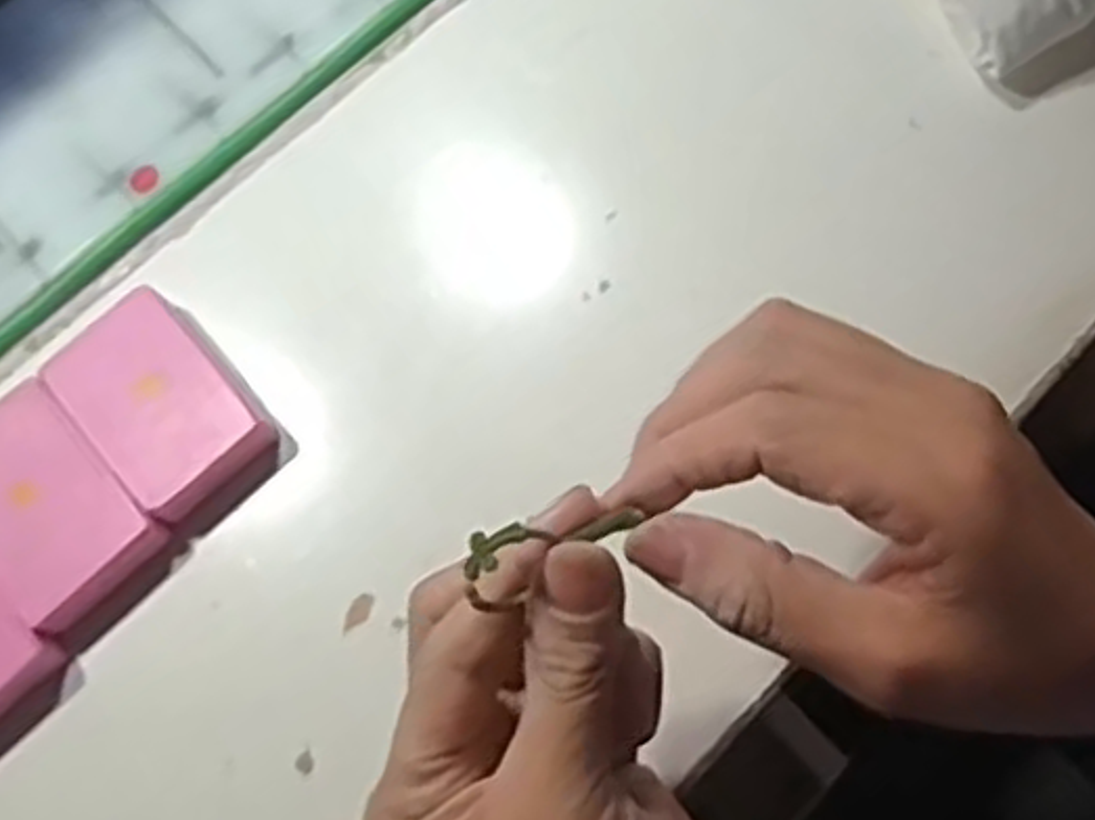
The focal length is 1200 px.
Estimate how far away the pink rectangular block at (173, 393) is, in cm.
38.7
